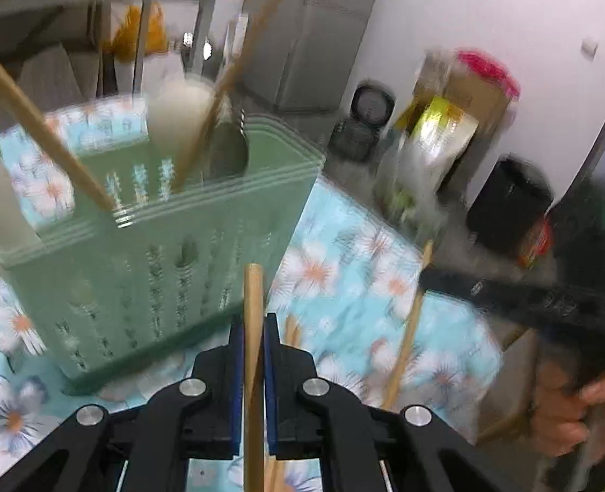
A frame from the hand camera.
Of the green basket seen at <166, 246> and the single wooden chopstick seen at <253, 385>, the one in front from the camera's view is the single wooden chopstick.
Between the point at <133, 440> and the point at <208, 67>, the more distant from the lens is the point at <208, 67>.
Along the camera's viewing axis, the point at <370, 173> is 6 ft out.
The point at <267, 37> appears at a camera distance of 6 ft.
